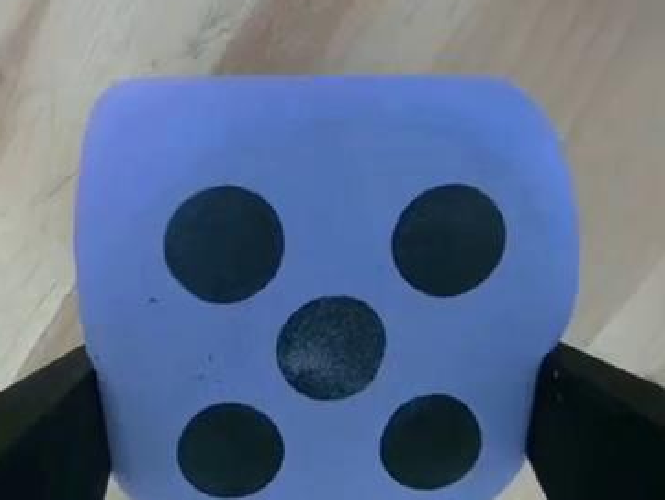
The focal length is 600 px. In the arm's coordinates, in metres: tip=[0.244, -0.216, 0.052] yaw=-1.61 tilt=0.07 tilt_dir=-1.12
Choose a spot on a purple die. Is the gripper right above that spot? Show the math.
Purple die: pixel (326, 307)
Where the gripper would land: (314, 352)
Error right in the picture: about -0.001 m
Error up in the picture: about 0.016 m
Picture right, in the arm's axes = (cos(yaw), sin(yaw)) = (cos(-1.61), sin(-1.61)) = (-0.039, -0.999)
Picture up, in the arm's axes = (-sin(yaw), cos(yaw)) = (0.999, -0.039)
Move = error right * picture right + error up * picture up = -0.001 * (-0.039, -0.999) + 0.016 * (0.999, -0.039) = (0.016, 0.000) m
Target = tip + move = (0.244, -0.216) + (0.016, 0.000) = (0.260, -0.216) m
Distance to move = sqrt(0.016^2 + 0.000^2) = 0.016 m
Lined up (within 0.02 m)? 0.016 < 0.02, so yes
